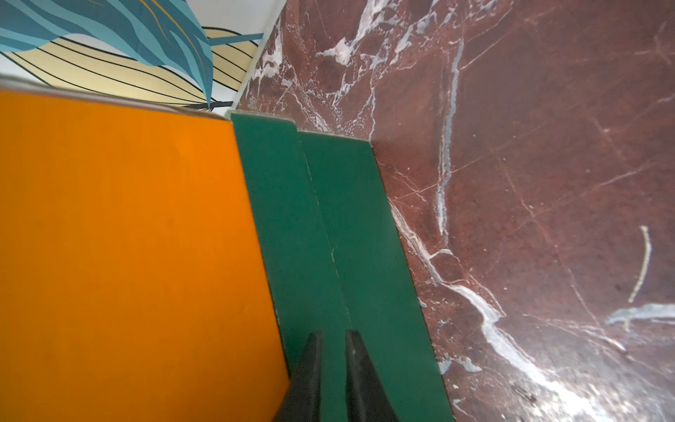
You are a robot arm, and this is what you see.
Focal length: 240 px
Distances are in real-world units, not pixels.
straight-line distance the spot at <289, 240> to the spot at <162, 318>: 2 inches
farther from camera (the spot at <68, 137> vs the spot at <585, 345>): the spot at <585, 345>
camera range to the spot at <566, 408>: 5 inches
distance to the spot at <133, 42> minus distance to the spot at <289, 240>: 6 inches
the spot at <162, 318>/the spot at <470, 344> farther from lens: the spot at <470, 344>
